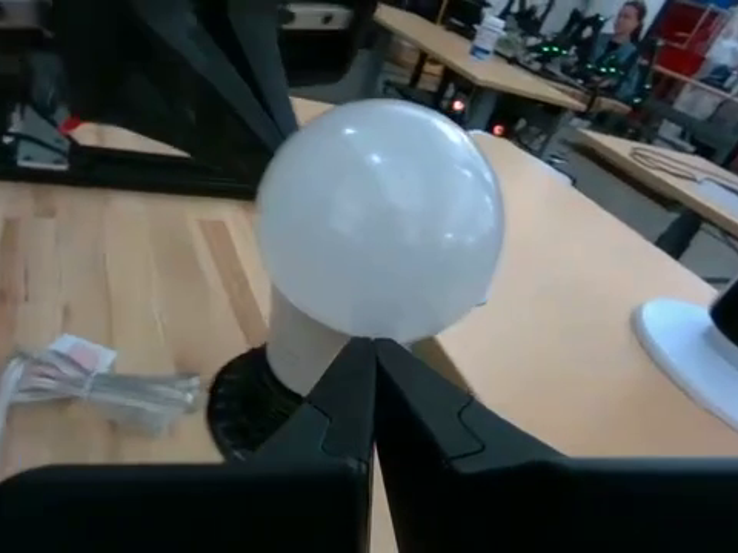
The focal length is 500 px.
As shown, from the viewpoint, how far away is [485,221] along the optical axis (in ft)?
0.358

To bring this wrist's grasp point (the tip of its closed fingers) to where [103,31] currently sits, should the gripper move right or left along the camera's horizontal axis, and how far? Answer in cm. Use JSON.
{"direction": "left", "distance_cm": 7.8}

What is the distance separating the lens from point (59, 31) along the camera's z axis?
138 mm

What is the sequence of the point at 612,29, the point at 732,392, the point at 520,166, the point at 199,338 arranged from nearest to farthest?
1. the point at 199,338
2. the point at 732,392
3. the point at 520,166
4. the point at 612,29

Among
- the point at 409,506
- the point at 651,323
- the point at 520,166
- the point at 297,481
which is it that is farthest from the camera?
the point at 520,166

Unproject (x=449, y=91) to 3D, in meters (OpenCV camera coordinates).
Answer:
(0.511, -1.187, 3.247)

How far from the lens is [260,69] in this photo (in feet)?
0.456

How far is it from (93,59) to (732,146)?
17.691 feet

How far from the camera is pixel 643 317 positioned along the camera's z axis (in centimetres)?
72.7

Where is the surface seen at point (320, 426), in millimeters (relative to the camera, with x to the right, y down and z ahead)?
(-7, 20, 66)

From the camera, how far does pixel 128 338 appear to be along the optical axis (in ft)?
1.315

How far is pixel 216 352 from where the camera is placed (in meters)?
0.423

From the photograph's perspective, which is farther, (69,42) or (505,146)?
(505,146)

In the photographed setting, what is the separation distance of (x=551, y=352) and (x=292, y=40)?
0.503 metres

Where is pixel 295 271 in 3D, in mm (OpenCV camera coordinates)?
(-16, -1, 105)

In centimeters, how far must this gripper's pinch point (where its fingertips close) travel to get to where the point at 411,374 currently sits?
2.5

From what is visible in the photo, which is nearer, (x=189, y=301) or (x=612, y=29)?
(x=189, y=301)

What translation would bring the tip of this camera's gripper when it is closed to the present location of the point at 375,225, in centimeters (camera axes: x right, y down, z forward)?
(-0.2, -2.8, -1.0)

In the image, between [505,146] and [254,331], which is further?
[505,146]

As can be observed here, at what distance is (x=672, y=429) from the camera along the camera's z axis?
0.566 meters

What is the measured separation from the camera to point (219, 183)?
628 millimetres

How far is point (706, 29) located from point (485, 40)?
3.462 meters

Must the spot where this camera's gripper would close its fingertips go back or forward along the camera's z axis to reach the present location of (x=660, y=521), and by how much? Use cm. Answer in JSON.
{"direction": "back", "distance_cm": 7.2}

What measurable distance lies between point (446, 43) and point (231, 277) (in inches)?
102.35

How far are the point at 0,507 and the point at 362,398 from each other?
0.049 meters

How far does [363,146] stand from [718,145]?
17.776 feet

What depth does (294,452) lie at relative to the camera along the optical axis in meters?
0.060
